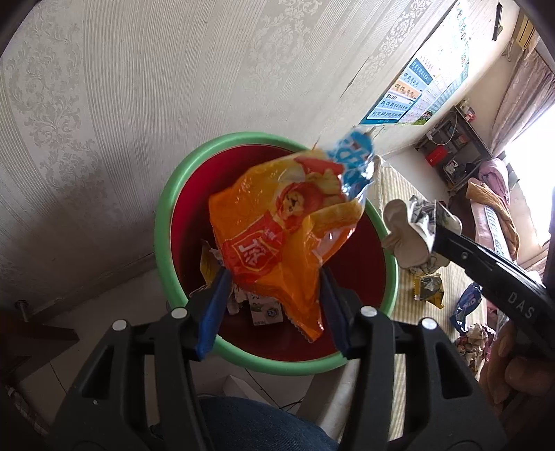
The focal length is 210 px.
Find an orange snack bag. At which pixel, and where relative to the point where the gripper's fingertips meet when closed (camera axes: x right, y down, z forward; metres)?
(277,228), offset (0.001, -0.028, -0.011)

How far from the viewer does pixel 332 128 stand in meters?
0.506

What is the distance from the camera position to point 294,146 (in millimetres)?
249

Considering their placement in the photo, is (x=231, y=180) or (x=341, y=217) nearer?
(x=341, y=217)

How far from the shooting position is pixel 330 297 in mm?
92

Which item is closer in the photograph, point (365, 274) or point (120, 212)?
point (365, 274)

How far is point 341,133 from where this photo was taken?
56.0 cm

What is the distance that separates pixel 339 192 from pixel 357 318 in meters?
0.068

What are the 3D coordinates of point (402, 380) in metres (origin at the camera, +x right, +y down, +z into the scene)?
(0.161, 0.209, 0.176)

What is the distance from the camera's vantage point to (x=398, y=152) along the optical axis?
154.8 cm

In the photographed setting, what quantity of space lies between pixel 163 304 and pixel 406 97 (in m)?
1.048

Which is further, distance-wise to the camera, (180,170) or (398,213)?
(180,170)

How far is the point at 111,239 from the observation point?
317 millimetres

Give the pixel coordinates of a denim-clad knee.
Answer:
[260,423]

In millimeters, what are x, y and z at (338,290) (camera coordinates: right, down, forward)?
(29, 34, 93)

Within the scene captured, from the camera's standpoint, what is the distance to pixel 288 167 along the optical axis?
12.1cm

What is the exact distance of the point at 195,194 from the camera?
0.697 feet

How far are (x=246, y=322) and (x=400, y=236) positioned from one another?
30.3cm

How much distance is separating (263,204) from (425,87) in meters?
0.927

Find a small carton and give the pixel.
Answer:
(263,308)
